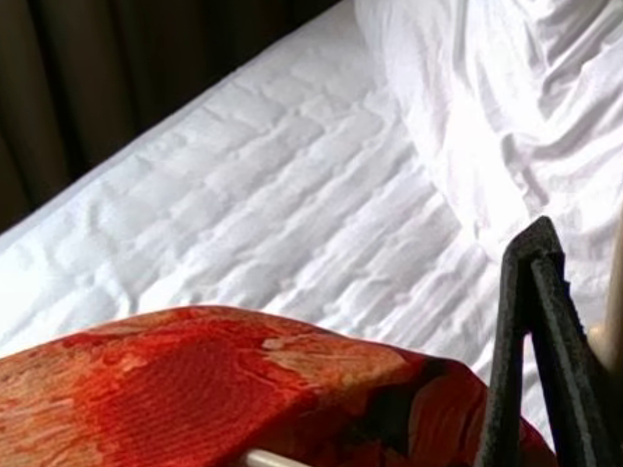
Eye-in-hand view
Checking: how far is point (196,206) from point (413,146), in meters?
0.307 meters
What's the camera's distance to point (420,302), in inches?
43.4 inches
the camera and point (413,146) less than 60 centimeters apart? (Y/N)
N
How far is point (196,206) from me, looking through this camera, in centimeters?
122.4 centimeters
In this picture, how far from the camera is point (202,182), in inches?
49.3 inches
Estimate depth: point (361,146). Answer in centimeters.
129.8 centimeters
